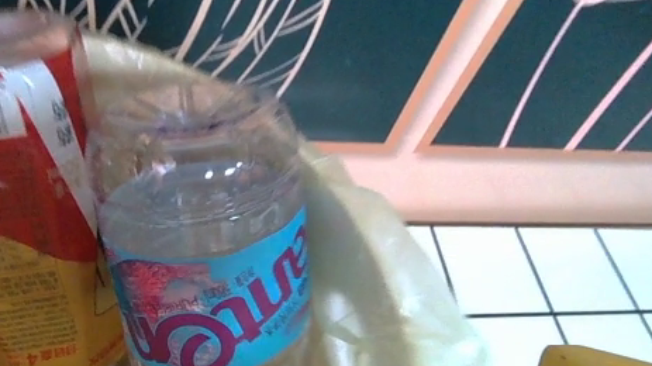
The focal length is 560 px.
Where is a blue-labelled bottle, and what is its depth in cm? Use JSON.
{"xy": [192, 158], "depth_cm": 17.0}
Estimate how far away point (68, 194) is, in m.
0.18
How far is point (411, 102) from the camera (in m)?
0.44
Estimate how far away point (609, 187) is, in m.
0.58
